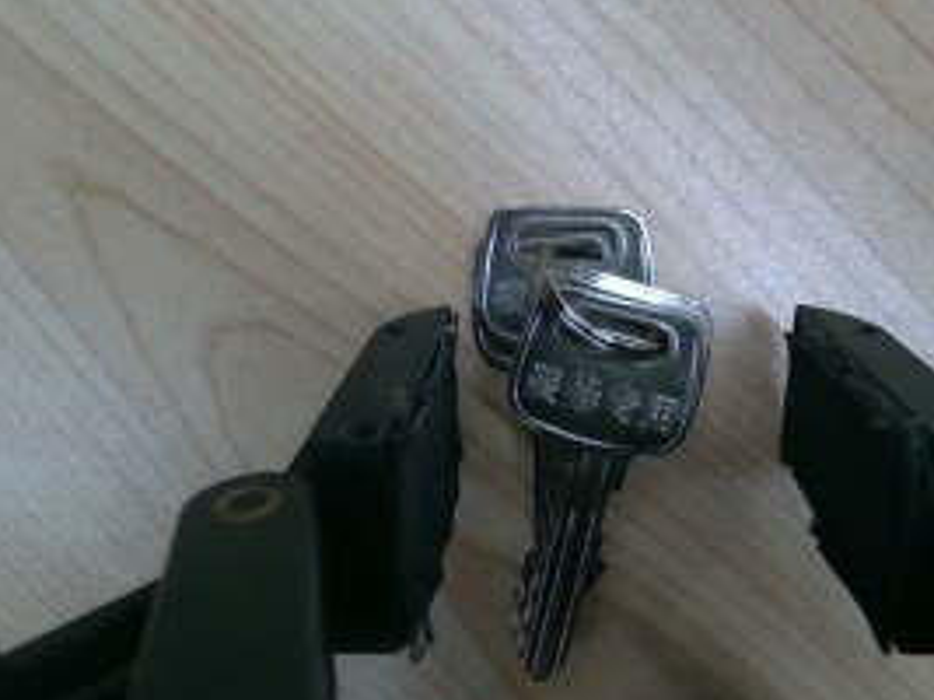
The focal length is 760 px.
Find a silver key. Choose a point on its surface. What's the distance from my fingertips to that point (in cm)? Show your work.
Where the fingertips would meet: at (618, 365), depth: about 11.2 cm
Silver key: at (603, 393), depth: about 9.8 cm
Ahead = object depth - fingertip depth = 9.8 - 11.2 = -1.4 cm
Right of the fingertips: about -0.3 cm
Down from the fingertips: about 0.3 cm
Total distance = sqrt(ahead^2 + right^2 + down^2) = sqrt((-1.4)^2 + (-0.3)^2 + 0.3^2) = 1.5 cm
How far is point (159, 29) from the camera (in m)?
0.108
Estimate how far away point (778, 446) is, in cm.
11.2
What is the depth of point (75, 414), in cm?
10.8
